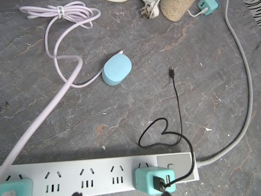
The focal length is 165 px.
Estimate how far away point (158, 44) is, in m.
0.38
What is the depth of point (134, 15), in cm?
37.9
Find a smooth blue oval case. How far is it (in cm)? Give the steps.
Position in the image: (117, 70)
Edges: (104, 81), (128, 58)
Size in pixels = √((128 - 104)² + (81 - 58)²) = 33 px
True size ≈ 6.2 cm
Distance = focal length × true size / size in pixels = 165 × 6.2 / 33 = 31.0 cm
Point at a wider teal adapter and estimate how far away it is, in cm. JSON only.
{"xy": [24, 194], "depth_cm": 15.9}
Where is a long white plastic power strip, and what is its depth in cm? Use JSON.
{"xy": [69, 172], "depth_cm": 21.4}
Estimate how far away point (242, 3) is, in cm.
56.2
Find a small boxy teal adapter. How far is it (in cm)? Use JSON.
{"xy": [146, 180], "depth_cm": 20.0}
